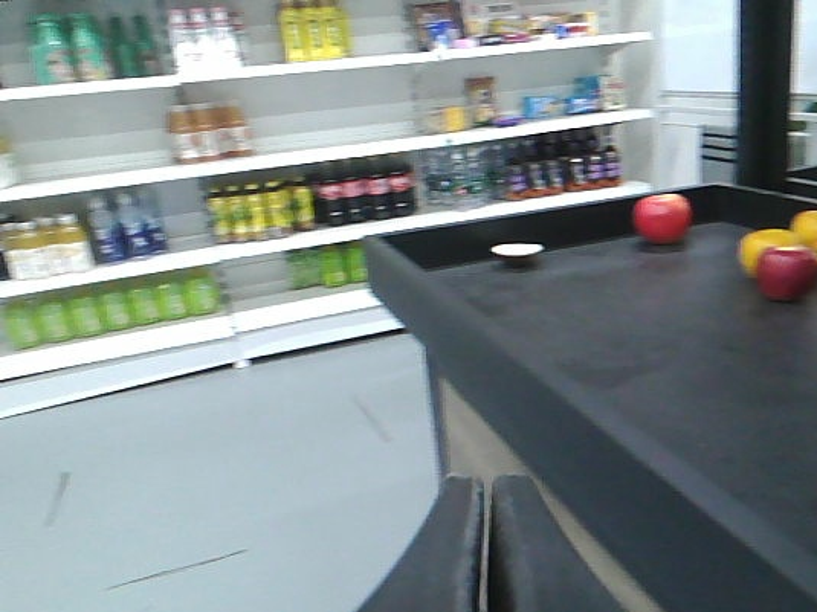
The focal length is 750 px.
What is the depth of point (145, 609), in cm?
158.0
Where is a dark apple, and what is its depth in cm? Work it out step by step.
Pixel: (785, 267)
Opposite edges: (787, 246), (787, 301)
Size in pixels = 301 - 246 = 55 px
True size ≈ 7.3 cm
Distance = focal length * true size / size in pixels = 750 * 7.3 / 55 = 99.5 cm
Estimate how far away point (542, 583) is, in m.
0.084
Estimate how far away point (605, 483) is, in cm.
60.2
